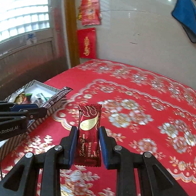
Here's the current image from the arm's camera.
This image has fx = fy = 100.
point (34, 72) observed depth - 56.2 cm
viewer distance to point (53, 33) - 56.5 cm
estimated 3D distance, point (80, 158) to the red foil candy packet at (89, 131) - 3.5 cm
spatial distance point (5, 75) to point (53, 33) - 44.6 cm
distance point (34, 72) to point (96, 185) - 70.5 cm
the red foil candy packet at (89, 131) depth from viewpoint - 11.4 cm
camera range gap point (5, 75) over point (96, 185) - 25.1 cm
